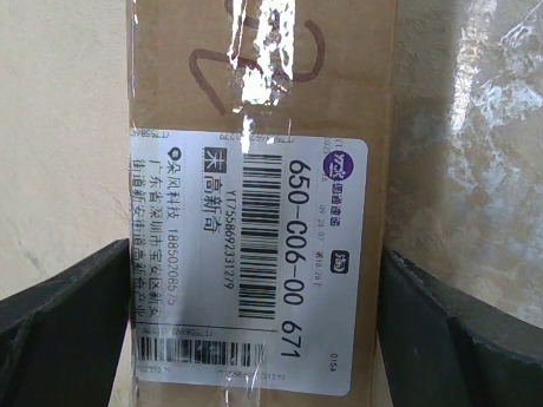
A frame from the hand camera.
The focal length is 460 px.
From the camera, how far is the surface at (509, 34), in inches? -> Around 6.2 in.
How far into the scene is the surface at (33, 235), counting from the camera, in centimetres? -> Around 30.9 cm.
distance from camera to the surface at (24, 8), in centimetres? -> Around 27.8 cm.
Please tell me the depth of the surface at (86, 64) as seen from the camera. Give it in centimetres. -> The surface at (86, 64) sits about 26.0 cm away.
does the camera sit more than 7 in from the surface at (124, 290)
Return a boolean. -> false
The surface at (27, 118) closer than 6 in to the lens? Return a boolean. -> false
